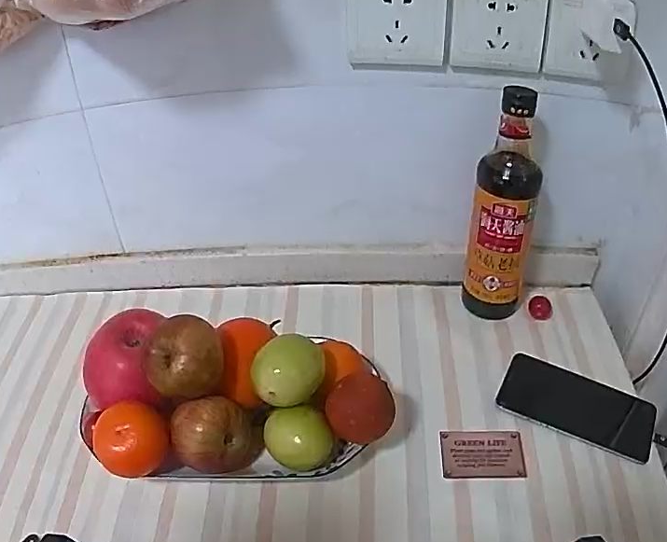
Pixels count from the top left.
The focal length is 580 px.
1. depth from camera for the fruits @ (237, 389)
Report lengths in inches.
I'd estimate 18.2 inches.
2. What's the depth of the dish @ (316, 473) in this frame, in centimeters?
The camera is 43.2 centimeters from the dish @ (316, 473).
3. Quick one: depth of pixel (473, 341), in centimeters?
57.9 centimeters from the camera.
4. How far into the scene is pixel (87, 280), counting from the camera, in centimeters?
Roughly 65.7 centimeters.
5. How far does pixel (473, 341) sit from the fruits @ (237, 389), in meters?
Approximately 0.254 meters.
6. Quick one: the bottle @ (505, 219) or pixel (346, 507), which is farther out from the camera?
The bottle @ (505, 219) is more distant.
